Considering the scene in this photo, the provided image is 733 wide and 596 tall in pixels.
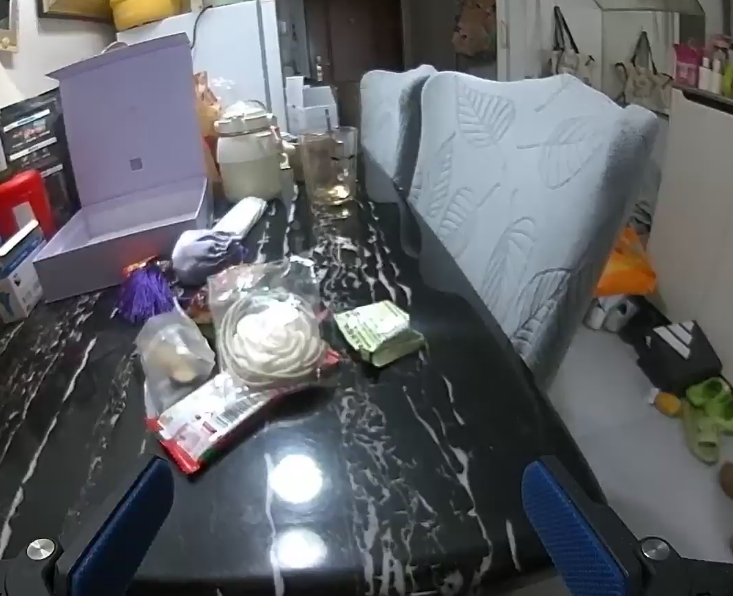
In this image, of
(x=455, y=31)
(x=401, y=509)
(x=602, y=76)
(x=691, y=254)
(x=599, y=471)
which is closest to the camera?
(x=401, y=509)

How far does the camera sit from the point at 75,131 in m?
0.520

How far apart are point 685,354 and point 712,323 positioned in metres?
0.201

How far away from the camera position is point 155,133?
568 mm

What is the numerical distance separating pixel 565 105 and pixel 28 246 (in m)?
0.668

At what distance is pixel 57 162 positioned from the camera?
533 mm

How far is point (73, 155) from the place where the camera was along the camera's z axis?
535mm

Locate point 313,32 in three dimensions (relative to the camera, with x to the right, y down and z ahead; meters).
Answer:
(-0.467, -2.525, 3.432)

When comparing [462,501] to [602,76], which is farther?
[602,76]

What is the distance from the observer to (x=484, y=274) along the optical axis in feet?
1.552

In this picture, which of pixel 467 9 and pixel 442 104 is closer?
pixel 442 104

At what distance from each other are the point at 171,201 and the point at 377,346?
0.491 m

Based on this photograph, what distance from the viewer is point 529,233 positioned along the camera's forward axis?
40.1cm

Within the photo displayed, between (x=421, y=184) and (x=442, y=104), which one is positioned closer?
(x=442, y=104)

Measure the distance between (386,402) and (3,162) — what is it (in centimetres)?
60.6

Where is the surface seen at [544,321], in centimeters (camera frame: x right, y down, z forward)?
(16.0, 1.9, 35.8)

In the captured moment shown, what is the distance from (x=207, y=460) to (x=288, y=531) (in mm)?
73

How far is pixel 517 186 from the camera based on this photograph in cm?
44.1

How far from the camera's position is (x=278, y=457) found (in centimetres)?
23.6

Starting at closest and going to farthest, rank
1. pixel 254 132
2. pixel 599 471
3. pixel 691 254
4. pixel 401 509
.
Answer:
pixel 401 509 → pixel 254 132 → pixel 599 471 → pixel 691 254

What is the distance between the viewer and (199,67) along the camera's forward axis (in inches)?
43.01

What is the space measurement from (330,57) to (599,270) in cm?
400.8

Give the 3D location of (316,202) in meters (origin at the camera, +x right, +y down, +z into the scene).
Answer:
(-0.073, -0.144, 0.625)
